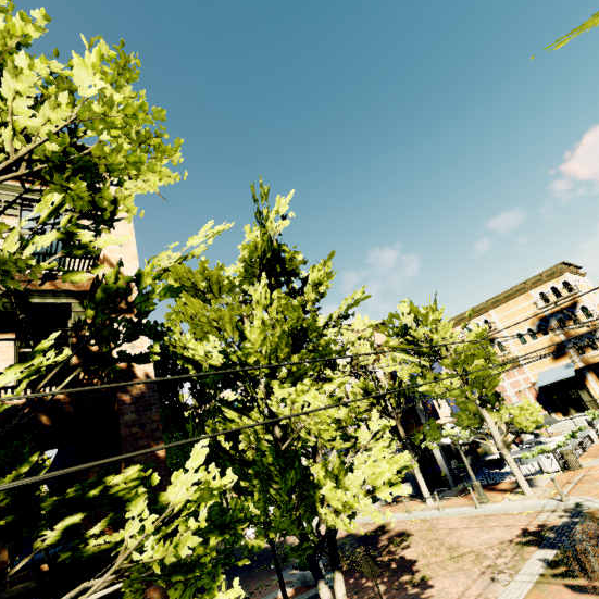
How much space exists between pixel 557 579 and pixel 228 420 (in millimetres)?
9374

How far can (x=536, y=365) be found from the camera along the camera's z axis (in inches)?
1314

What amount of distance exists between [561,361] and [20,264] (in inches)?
1538

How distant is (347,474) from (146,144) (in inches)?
305

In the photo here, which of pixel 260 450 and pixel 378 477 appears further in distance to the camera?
pixel 260 450

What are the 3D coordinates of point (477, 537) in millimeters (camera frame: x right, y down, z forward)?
(6708, 9016, 13714)

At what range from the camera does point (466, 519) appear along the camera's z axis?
16.2 m

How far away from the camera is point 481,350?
16.5 metres

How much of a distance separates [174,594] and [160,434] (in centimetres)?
461

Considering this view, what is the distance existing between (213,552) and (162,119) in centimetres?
423

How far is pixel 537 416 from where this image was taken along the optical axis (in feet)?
50.5

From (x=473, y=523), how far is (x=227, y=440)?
12537 mm

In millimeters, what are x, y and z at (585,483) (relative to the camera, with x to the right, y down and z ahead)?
(12072, 7779, 15526)

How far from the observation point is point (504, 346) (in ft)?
113

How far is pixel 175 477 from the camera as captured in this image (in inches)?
144

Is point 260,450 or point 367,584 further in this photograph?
point 367,584

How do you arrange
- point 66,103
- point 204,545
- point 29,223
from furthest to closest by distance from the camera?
1. point 29,223
2. point 204,545
3. point 66,103

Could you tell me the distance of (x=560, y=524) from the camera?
1258cm

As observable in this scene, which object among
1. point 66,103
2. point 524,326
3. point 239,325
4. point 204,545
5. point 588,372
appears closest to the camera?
point 66,103

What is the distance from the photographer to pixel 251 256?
908cm

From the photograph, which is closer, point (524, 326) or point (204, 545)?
point (204, 545)

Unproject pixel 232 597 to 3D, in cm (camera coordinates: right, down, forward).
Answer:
(-63, 272, 320)

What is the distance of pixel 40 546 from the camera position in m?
3.55
